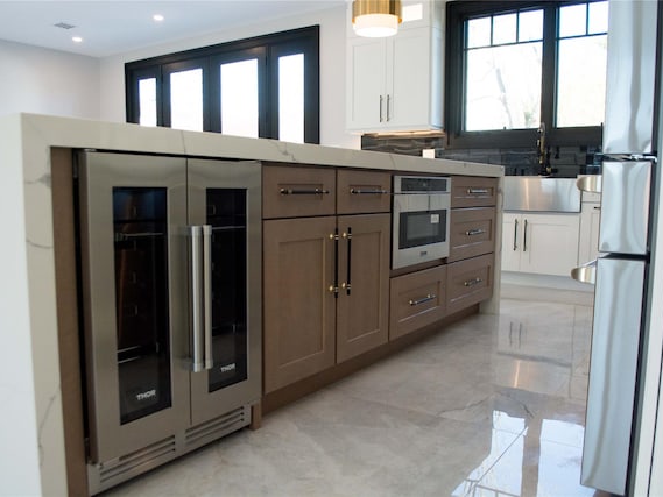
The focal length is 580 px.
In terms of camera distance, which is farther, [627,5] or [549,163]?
[549,163]

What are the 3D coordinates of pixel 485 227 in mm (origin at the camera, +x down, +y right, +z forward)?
(-136, 994, 3733)

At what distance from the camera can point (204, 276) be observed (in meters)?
1.62

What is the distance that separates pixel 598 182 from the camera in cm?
148

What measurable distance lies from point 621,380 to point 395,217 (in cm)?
143

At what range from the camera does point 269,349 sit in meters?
1.96

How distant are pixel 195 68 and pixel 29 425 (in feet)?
21.9

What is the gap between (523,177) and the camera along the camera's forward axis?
15.9 feet

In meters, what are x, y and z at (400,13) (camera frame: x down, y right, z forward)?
(-1.22, 0.36, 3.00)

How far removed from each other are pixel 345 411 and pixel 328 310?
0.38 meters

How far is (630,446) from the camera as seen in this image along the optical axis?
55.0 inches

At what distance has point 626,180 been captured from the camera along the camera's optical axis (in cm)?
135

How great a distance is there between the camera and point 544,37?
513 cm

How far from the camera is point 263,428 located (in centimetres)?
195

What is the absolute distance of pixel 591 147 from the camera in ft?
16.2

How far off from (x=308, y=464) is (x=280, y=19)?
19.1ft

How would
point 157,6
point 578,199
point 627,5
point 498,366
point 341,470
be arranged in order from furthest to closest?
point 157,6, point 578,199, point 498,366, point 341,470, point 627,5

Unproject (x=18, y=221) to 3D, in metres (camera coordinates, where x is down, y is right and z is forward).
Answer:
(-0.06, -0.70, 1.30)

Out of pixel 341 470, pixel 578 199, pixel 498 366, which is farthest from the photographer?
pixel 578 199

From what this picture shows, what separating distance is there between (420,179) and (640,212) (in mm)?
1569

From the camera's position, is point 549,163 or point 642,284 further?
point 549,163

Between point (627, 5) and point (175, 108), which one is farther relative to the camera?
point (175, 108)

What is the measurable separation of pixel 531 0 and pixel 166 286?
4.83 m
